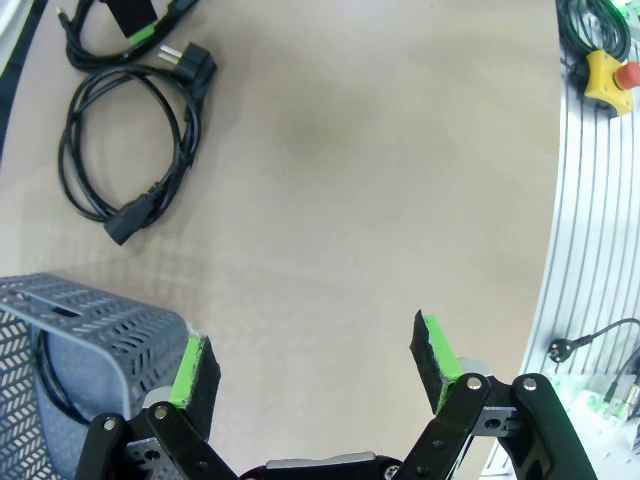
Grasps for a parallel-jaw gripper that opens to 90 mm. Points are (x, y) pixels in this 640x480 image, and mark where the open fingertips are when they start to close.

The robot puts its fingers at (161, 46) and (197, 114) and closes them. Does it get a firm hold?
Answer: No

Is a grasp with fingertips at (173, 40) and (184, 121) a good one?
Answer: No

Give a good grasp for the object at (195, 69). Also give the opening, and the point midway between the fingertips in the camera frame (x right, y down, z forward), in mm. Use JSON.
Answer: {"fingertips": [[159, 135], [220, 126]], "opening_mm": 57, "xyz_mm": [-114, -98, 285]}

